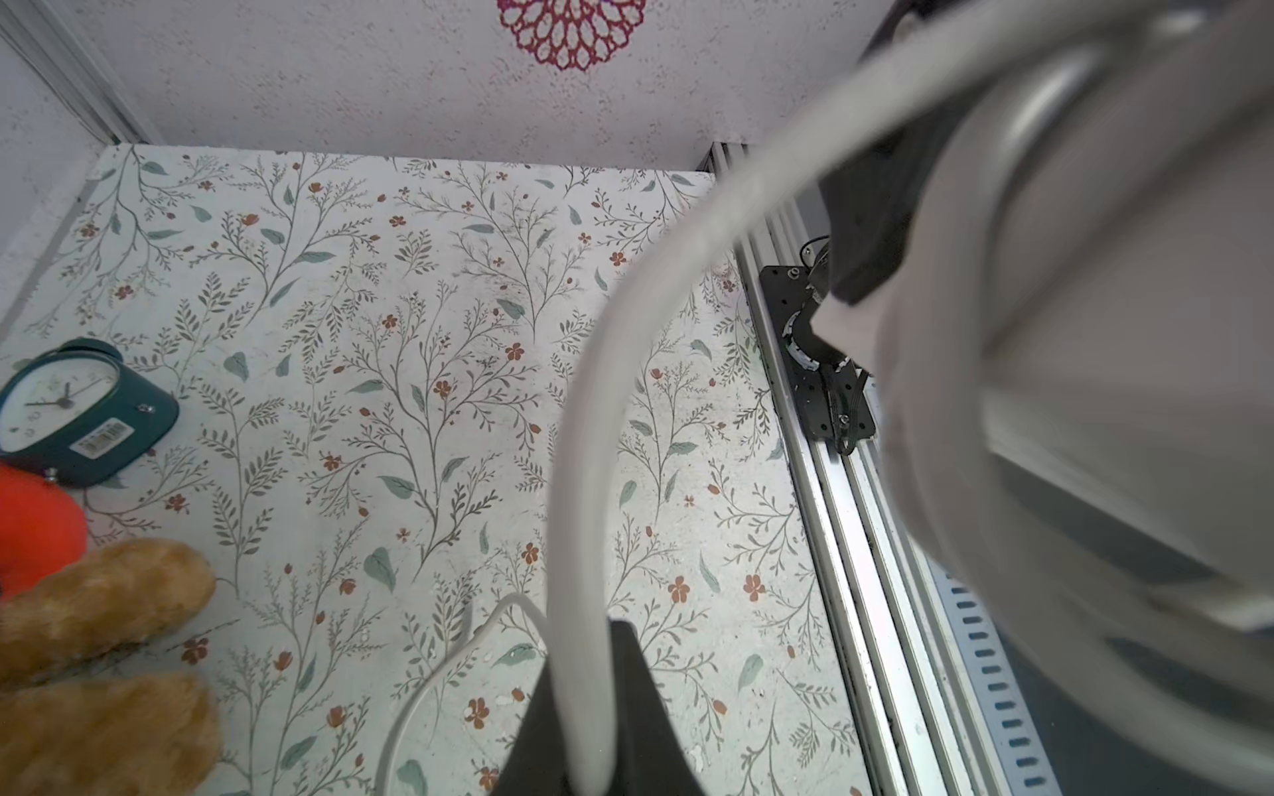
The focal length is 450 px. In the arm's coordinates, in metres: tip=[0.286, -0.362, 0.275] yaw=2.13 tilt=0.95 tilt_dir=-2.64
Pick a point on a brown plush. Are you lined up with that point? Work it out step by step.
Brown plush: pixel (90, 736)
Spot straight below the gripper: (607, 645)
Error right in the image ≈ -0.262 m
Error up in the image ≈ -0.043 m
Image right, in the arm's axes = (cos(yaw), sin(yaw)) = (cos(2.13), sin(2.13)) = (-0.531, 0.848)
Image up, in the arm's axes = (-sin(yaw), cos(yaw)) = (-0.848, -0.531)
Move = error right * image right + error up * image up = -0.262 * (-0.531, 0.848) + (-0.043) * (-0.848, -0.531) = (0.176, -0.199) m
Goal = tip + move = (0.286, -0.362) + (0.176, -0.199) = (0.462, -0.561) m
Distance to move = sqrt(0.176^2 + (-0.199)^2) = 0.266 m
Lined up (within 0.02 m)? 0.266 >= 0.02, so no
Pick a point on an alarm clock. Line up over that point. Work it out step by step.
Alarm clock: pixel (86, 416)
Spot straight below the gripper: (607, 645)
Error right in the image ≈ -0.353 m
Error up in the image ≈ 0.134 m
Image right, in the arm's axes = (cos(yaw), sin(yaw)) = (cos(2.13), sin(2.13)) = (-0.531, 0.848)
Image up, in the arm's axes = (-sin(yaw), cos(yaw)) = (-0.848, -0.531)
Move = error right * image right + error up * image up = -0.353 * (-0.531, 0.848) + 0.134 * (-0.848, -0.531) = (0.074, -0.370) m
Goal = tip + move = (0.286, -0.362) + (0.074, -0.370) = (0.360, -0.732) m
Distance to move = sqrt(0.074^2 + (-0.370)^2) = 0.377 m
Lined up to begin with (within 0.02 m)? 0.377 >= 0.02, so no
